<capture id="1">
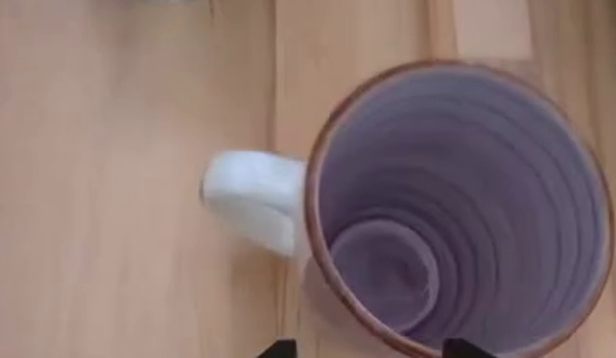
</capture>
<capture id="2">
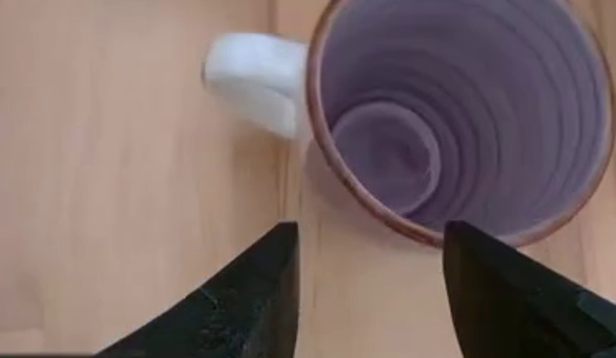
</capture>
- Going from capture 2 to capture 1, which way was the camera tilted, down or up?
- Up
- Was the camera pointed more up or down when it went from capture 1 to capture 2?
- Down
